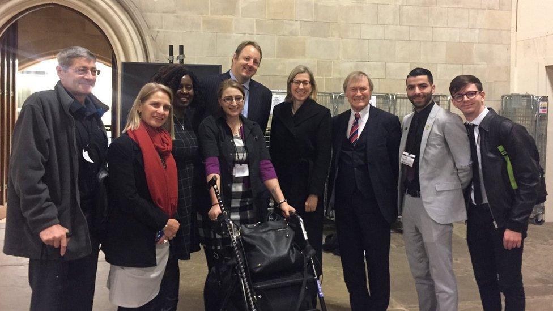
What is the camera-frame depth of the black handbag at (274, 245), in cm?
224.0
